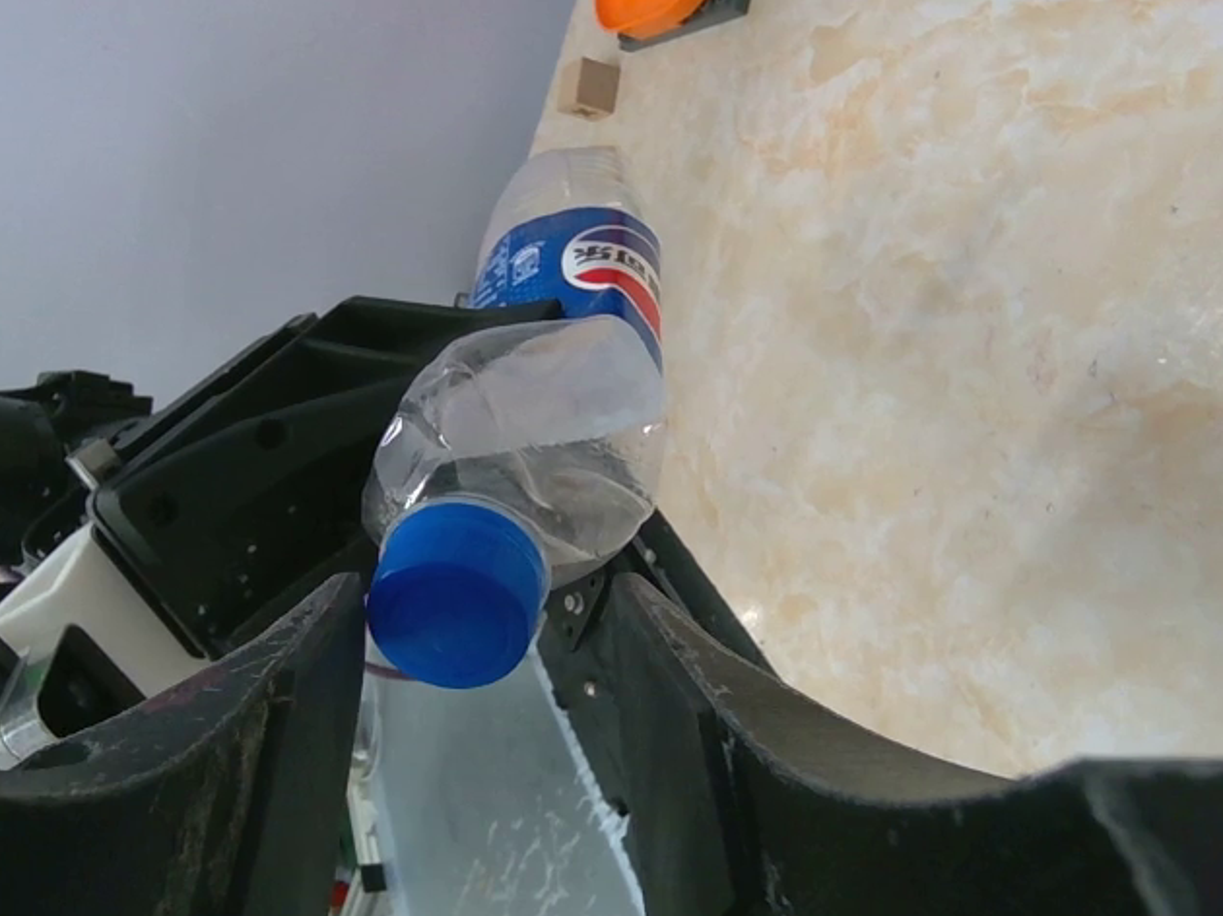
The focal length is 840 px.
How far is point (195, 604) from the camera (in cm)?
22.4
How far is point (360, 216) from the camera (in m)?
0.744
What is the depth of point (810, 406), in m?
0.377
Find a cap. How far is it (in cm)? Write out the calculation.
Location: (461, 592)
Edges: (429, 684), (485, 505)
Apparent span = √((485 − 429)² + (684 − 505)²) = 188 px
Real span ≈ 3.0 cm
Depth = focal length × real span / apparent span = 840 × 3.0 / 188 = 13.4 cm
